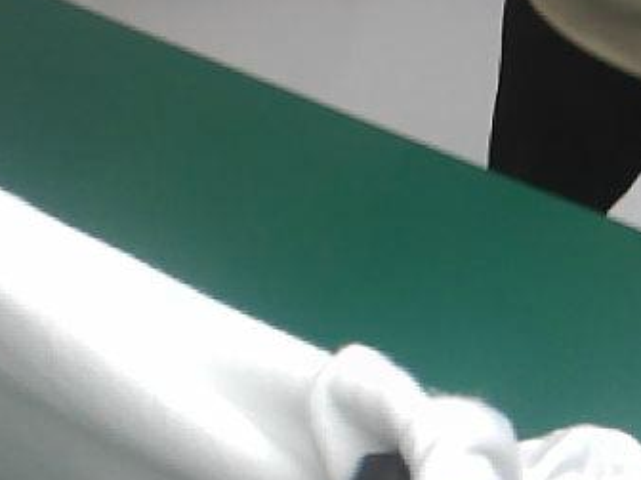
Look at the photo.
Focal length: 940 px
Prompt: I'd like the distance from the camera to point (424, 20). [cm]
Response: 225.9cm

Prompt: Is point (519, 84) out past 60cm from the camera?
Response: yes

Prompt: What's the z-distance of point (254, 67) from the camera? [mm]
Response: 2126mm

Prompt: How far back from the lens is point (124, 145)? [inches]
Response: 29.1in

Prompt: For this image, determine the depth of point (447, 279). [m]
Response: 0.644m

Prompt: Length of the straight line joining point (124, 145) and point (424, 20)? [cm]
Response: 163.5cm

